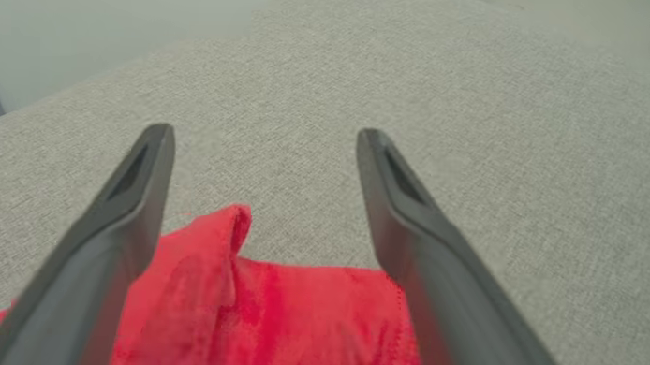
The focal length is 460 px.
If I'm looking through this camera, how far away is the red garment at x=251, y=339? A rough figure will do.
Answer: Approximately 6 inches.
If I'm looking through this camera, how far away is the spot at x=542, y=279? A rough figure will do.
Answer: Approximately 9 inches.
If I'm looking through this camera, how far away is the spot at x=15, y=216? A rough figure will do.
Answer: Approximately 8 inches.
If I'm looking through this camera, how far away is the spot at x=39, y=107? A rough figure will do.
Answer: Approximately 11 inches.
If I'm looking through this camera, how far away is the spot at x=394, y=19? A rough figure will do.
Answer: Approximately 15 inches.
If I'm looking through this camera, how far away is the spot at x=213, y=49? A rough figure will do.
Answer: Approximately 13 inches.
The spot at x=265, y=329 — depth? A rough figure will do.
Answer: Approximately 6 inches.
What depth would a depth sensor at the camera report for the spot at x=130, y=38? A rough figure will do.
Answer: I'd say 25 inches.
